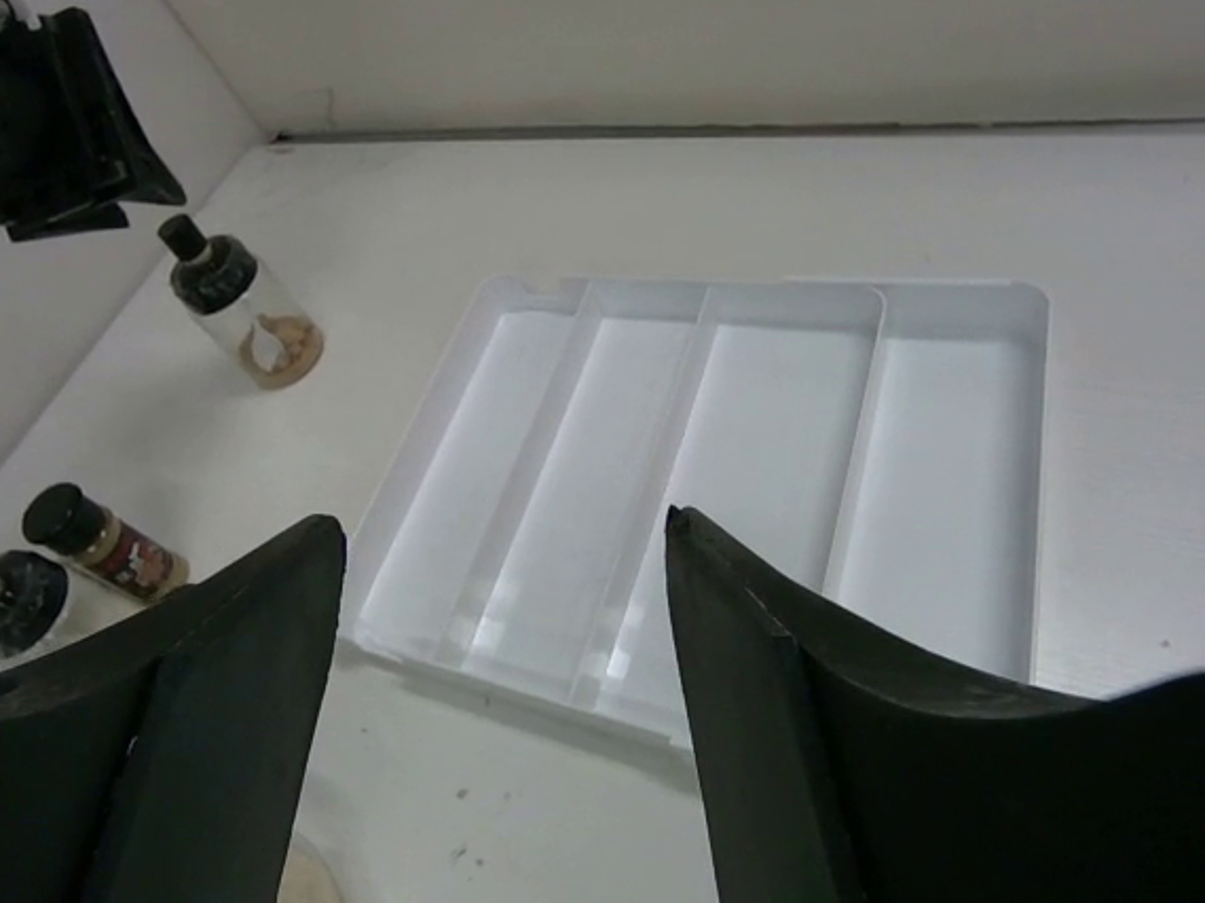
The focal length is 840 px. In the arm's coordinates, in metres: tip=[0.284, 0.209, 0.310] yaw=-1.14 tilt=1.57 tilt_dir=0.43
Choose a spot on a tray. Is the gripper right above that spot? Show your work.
Tray: at (846, 424)
Where the gripper would land: (752, 866)
Gap right in the image ≈ 0.088 m
Gap up in the image ≈ 0.209 m
Image right, in the arm's axes = (cos(yaw), sin(yaw)) = (cos(-1.14), sin(-1.14)) = (0.418, -0.909)
Image up, in the arm's axes = (-sin(yaw), cos(yaw)) = (0.909, 0.418)
Move = gap right · image right + gap up · image up = 0.088 · (0.418, -0.909) + 0.209 · (0.909, 0.418) = (0.227, 0.007) m
New position = tip + move = (0.284, 0.209) + (0.227, 0.007) = (0.511, 0.216) m
Length of the move = √(0.227² + 0.007²) = 0.227 m
Lined up (within 0.02 m)? 0.227 ≥ 0.02, so no
